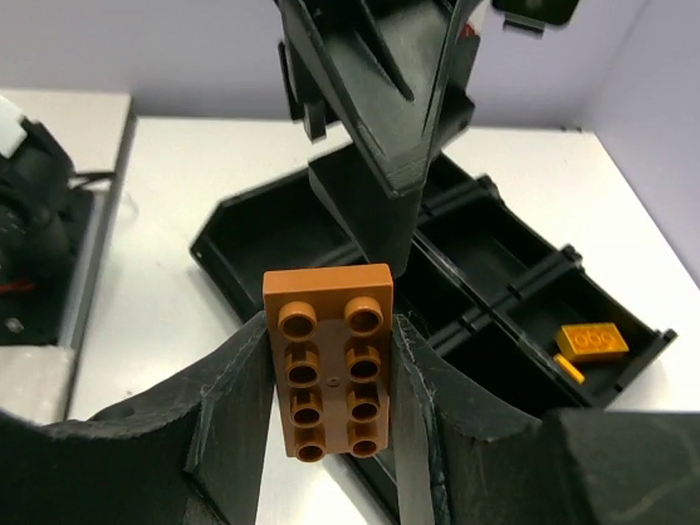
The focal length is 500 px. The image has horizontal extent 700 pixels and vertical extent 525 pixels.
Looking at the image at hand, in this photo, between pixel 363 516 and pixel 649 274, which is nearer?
pixel 363 516

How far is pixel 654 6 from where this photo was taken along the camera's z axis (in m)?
0.665

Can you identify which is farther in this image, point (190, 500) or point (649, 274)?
point (649, 274)

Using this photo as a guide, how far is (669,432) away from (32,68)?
2.632 ft

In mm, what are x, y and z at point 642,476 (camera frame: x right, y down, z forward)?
(19, 14, 31)

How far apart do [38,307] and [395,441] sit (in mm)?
463

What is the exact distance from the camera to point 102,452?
0.154 ft

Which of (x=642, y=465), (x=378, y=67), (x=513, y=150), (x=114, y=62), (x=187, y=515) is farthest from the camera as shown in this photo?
(x=513, y=150)

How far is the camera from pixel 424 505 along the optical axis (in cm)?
7.2

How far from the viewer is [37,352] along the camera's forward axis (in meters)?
0.439

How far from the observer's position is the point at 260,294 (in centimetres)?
51.0

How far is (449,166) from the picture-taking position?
0.618m

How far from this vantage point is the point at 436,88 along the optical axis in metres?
0.175

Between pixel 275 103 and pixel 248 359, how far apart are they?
680mm

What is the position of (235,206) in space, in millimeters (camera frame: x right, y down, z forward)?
(-114, -56, 491)

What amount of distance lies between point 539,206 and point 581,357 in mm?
238

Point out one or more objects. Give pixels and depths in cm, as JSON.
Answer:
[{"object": "orange brick", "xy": [592, 339], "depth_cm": 50.8}, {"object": "orange plate", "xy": [328, 398], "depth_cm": 14.2}]

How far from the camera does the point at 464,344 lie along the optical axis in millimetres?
426
